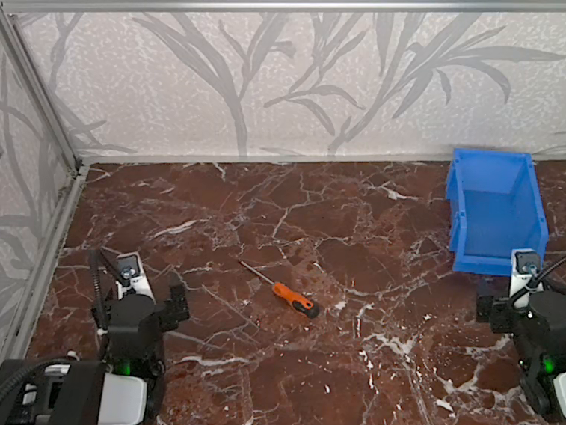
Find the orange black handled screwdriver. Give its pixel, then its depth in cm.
(297, 301), 97.9 cm
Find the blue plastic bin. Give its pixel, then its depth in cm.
(494, 206), 114.8 cm
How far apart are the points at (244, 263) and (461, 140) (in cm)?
57.1
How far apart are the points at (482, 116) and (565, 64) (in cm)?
18.9
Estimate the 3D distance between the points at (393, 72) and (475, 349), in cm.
55.5
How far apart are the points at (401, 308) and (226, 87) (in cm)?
56.3
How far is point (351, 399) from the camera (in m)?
0.897
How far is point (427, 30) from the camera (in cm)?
103.9
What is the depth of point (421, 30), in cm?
104.0
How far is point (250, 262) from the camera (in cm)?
106.3
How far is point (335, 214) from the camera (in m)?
1.144
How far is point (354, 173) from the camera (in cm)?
121.6
